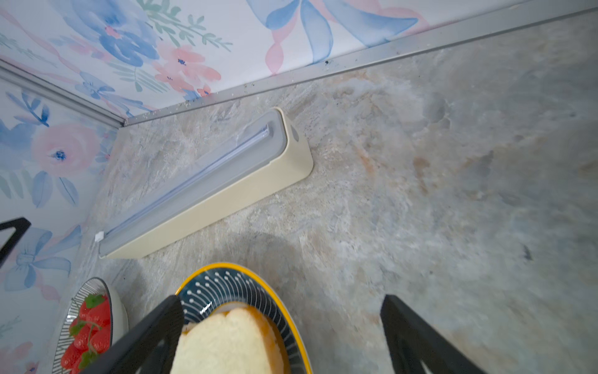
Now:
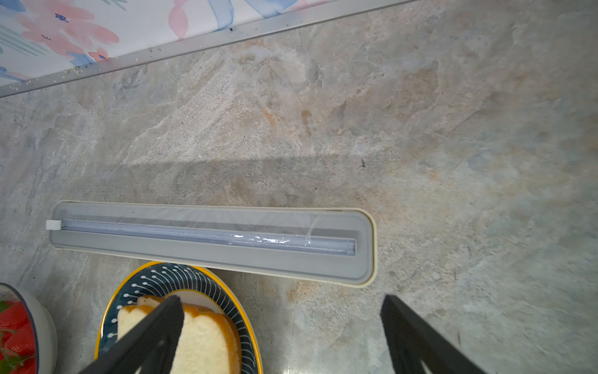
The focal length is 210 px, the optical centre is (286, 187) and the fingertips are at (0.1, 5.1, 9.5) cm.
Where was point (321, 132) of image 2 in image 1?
[446, 192]
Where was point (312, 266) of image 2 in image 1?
out of view
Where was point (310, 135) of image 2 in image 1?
[427, 193]
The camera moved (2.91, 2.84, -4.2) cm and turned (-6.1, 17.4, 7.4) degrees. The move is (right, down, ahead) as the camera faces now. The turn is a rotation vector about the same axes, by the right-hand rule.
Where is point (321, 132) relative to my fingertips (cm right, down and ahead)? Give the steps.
Match in image 1: (446, 192)
Lens distortion: small
Without the rotation = (446, 192) rotated by (6.1, -17.4, -7.4) degrees = (361, 157)
Shift in x = 361 - 321 = 40 px
Pixels from centre = 361 - 286 = 75 px
Depth = (focal length · move right - pixels from centre · move ahead) / shift = (210 · 2.91 - 75 · (-4.2)) / 40 = (611.1 - (-315)) / 40 = 926.1 / 40 = 23.2 cm
Right of the camera ≈ 3.9 cm
Down from the camera ≈ -5.6 cm
From the fingertips = (right, down, depth) - fingertips = (3.9, -5.6, 23.2) - (0.1, 5.1, 9.5) = (3.8, -10.7, 13.7) cm
Between the fingers? no
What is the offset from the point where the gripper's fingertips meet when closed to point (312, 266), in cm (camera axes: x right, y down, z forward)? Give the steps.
Match in image 1: out of view, so can't triangulate
Depth by eye ≈ 16.3 cm
Right of the camera ≈ 2.0 cm
Down from the camera ≈ 5.8 cm
From the fingertips = (right, down, depth) - fingertips = (2.0, 5.8, 16.3) - (0.1, 5.1, 9.5) = (1.9, 0.7, 6.8) cm
Between the fingers? no
